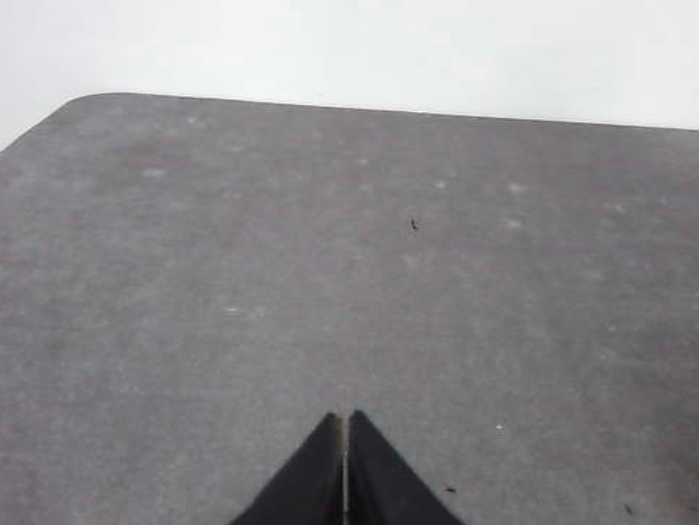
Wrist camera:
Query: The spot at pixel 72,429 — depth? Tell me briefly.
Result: 28.8 cm or so.
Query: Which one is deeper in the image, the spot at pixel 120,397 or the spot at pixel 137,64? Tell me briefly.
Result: The spot at pixel 137,64.
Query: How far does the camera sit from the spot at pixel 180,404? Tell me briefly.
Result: Depth: 30.5 cm.
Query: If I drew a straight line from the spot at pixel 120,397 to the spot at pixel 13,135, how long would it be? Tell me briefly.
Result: ~53.6 cm
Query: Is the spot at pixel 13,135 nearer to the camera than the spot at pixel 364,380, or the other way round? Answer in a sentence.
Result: The spot at pixel 364,380 is closer.
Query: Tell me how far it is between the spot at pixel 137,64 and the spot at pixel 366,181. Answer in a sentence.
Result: It's about 31.1 cm.
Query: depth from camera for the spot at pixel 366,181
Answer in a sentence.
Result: The spot at pixel 366,181 sits about 55.0 cm away.
